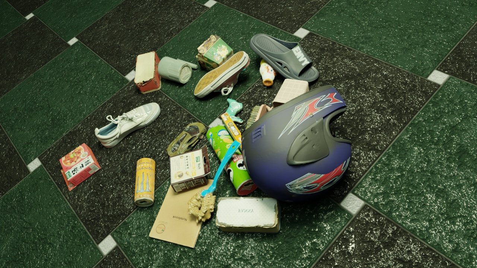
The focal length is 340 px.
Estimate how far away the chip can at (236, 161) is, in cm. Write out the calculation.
Edge pixels: (213, 126), (250, 193)
Physical size across the view: about 22.9 cm
Size in the image = sqrt((250 - 213)^2 + (193 - 126)^2) = 77 px
Depth = focal length * physical size / size in the image = 340 * 22.9 / 77 = 101.1 cm
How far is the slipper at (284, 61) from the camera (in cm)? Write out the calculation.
Edge pixels: (259, 33), (314, 80)
Physical size across the view: about 24.3 cm
Size in the image = sqrt((314 - 259)^2 + (80 - 33)^2) = 72 px
Depth = focal length * physical size / size in the image = 340 * 24.3 / 72 = 114.8 cm
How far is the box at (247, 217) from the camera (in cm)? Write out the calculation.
Edge pixels: (216, 213), (280, 215)
Physical size across the view: about 17.2 cm
Size in the image = sqrt((280 - 216)^2 + (215 - 213)^2) = 64 px
Depth = focal length * physical size / size in the image = 340 * 17.2 / 64 = 91.4 cm
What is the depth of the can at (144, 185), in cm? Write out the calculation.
Edge pixels: (146, 157), (143, 206)
Physical size across the view: about 15.3 cm
Size in the image = sqrt((146 - 143)^2 + (206 - 157)^2) = 49 px
Depth = focal length * physical size / size in the image = 340 * 15.3 / 49 = 106.2 cm
